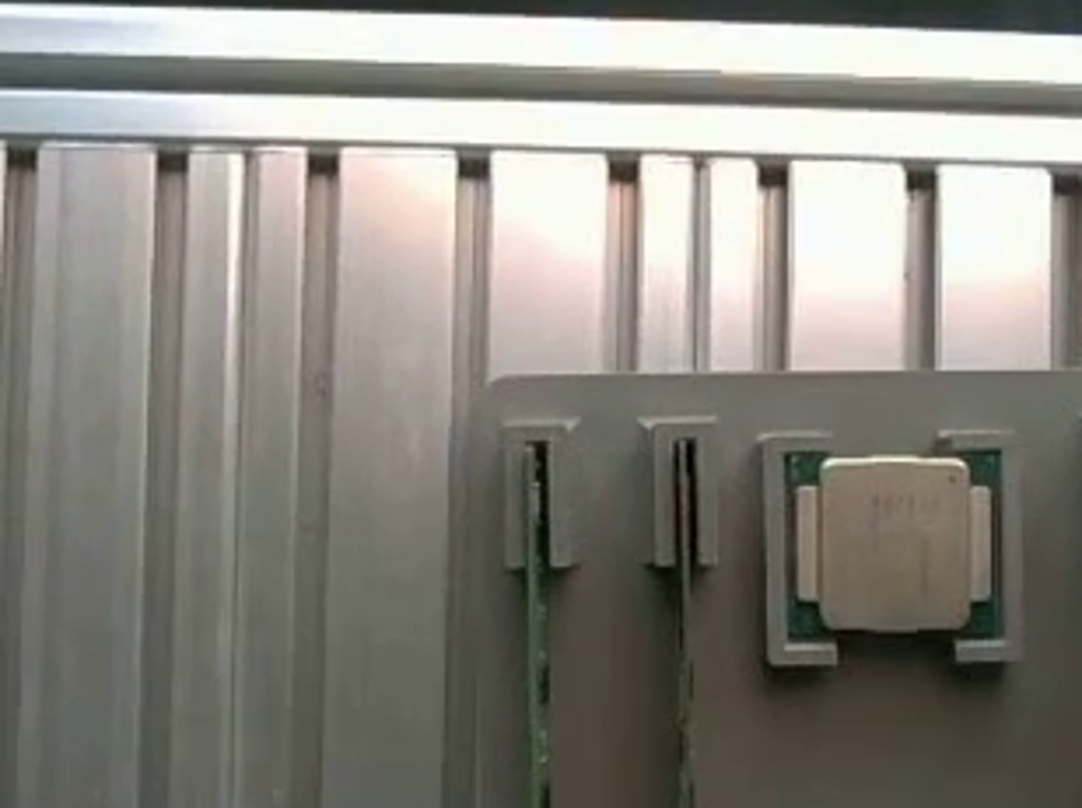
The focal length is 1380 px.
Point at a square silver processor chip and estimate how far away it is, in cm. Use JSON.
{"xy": [901, 526], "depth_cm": 34.4}
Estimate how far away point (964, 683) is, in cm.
35.7
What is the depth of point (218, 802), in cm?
35.8
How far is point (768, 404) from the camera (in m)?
0.360
